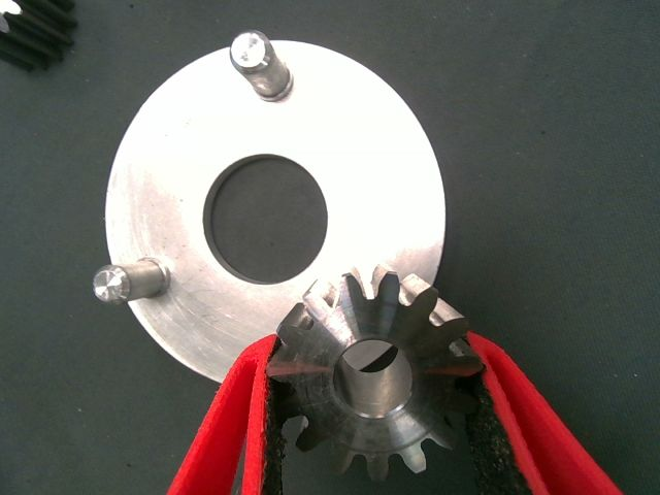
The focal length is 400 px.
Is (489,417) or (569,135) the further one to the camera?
(569,135)

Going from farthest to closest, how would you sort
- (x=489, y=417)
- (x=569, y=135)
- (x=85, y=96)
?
1. (x=85, y=96)
2. (x=569, y=135)
3. (x=489, y=417)

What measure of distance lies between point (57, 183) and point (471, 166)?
0.172 m

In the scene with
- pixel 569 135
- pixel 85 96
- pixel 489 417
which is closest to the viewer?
pixel 489 417

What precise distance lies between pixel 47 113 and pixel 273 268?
0.393 feet

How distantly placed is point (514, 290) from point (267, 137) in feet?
0.354

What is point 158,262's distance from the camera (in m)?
0.156

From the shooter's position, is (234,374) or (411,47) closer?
(234,374)

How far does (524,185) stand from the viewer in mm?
144

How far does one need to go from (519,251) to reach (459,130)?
5.0 centimetres

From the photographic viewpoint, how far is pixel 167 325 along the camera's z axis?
0.157 metres

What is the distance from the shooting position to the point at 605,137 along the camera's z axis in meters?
0.140

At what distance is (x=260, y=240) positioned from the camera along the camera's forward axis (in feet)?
0.519

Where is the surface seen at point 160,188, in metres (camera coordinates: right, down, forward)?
(-0.068, -0.026, 0.155)

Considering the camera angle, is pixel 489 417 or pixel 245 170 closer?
pixel 489 417

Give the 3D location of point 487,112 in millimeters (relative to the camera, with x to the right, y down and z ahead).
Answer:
(56, -52, 145)

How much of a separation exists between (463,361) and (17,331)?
0.196 metres

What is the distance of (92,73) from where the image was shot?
16.5 cm

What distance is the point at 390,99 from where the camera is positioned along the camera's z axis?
0.467 ft

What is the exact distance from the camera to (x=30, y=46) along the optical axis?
0.524 ft

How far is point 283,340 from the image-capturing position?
7.6 centimetres

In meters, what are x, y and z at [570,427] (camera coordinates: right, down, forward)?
(0.089, 0.065, 0.147)

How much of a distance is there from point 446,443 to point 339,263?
0.265 feet
